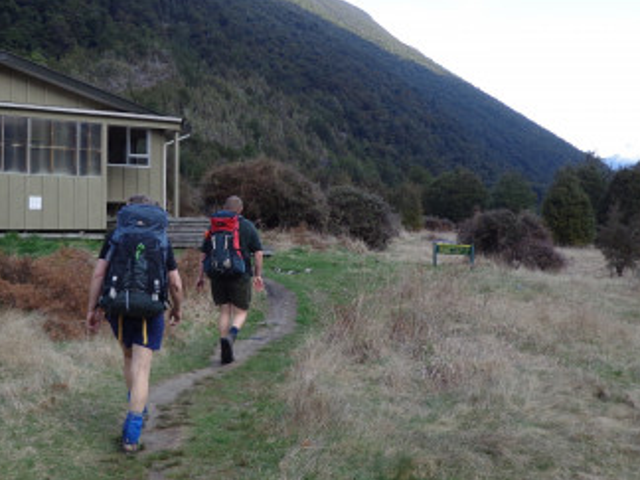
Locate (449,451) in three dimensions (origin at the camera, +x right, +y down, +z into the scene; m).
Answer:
(0.89, 1.47, 5.33)

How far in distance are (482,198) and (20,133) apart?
43.9 metres

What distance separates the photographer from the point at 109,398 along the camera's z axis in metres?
6.63

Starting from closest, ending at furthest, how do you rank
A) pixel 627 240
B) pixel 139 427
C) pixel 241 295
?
pixel 139 427
pixel 241 295
pixel 627 240

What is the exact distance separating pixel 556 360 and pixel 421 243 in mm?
22590

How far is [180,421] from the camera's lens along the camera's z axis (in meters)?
6.04

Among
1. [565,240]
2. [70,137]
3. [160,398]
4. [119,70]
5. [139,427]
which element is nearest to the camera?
[139,427]

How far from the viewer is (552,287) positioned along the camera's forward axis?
16133 millimetres

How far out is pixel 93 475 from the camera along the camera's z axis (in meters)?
4.76

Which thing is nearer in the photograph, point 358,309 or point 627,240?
point 358,309

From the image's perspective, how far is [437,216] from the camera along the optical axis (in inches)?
2216

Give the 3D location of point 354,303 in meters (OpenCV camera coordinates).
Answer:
(0.48, 0.91, 10.86)

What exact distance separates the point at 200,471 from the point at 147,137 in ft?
54.5

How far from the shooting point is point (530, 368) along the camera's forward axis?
8.36 metres

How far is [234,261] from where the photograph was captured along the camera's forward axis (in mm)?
8025

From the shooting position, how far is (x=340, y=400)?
635 cm

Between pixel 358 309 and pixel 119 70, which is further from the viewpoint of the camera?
pixel 119 70

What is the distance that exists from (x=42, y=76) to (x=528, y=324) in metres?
13.0

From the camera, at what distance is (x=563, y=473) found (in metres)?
5.23

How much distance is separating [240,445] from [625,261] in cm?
1972

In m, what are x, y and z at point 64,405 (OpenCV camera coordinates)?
(-2.21, 1.43, 6.17)

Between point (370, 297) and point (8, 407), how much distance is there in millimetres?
6440

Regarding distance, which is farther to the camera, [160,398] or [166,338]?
[166,338]
